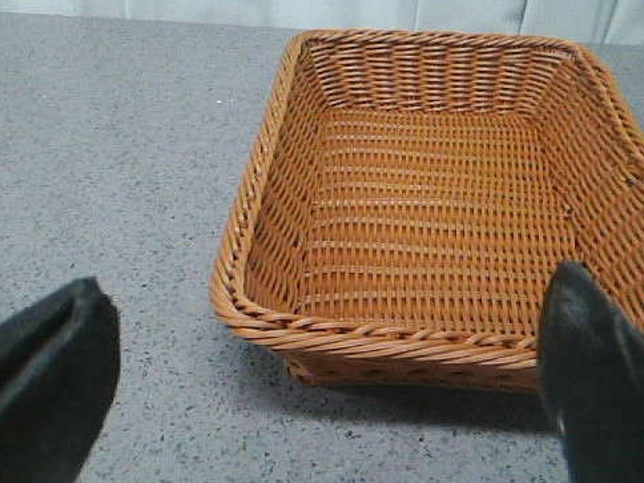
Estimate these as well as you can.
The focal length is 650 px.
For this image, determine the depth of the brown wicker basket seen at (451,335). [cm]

I'd say 27.1 cm.

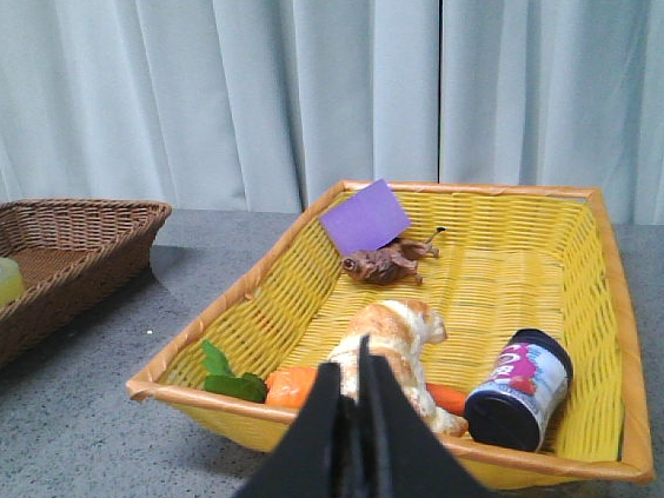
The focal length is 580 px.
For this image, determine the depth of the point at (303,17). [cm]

I'd say 70.6 cm.

